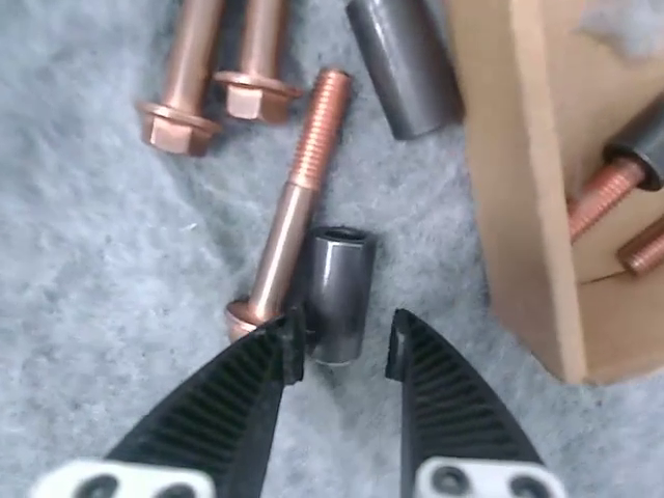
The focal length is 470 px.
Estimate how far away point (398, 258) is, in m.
0.138
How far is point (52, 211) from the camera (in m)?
0.122
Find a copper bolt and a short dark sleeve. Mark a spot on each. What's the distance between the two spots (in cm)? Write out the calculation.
Copper bolt: pixel (292, 206), depth ≈ 12.4 cm
Short dark sleeve: pixel (340, 288), depth ≈ 12.1 cm
Gap in the image plane ≈ 2.5 cm
Depth gap = 12.4 - 12.1 = 0.3 cm
Total distance = √(gap in the image plane² + depth gap²) = √(2.5² + 0.3²) = 2.5 cm
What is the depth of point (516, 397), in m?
0.155
